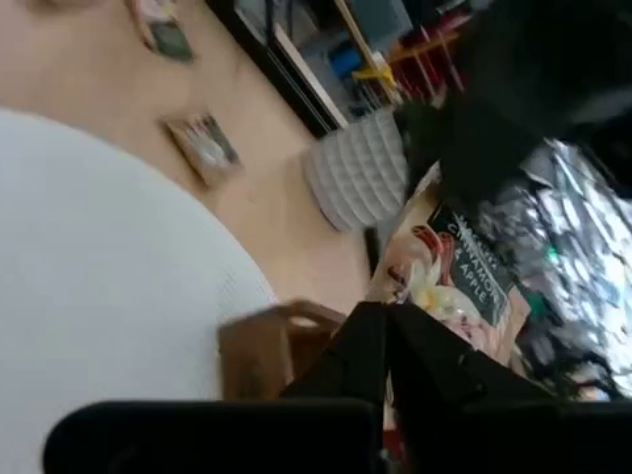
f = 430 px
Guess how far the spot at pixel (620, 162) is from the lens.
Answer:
18.6cm.
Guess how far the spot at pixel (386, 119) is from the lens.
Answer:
49.5cm.
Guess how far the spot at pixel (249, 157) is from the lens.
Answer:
41.4cm.
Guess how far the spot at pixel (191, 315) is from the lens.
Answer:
26.9cm.
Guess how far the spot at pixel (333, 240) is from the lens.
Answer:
52.7cm.
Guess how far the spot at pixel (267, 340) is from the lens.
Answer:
26.8cm.
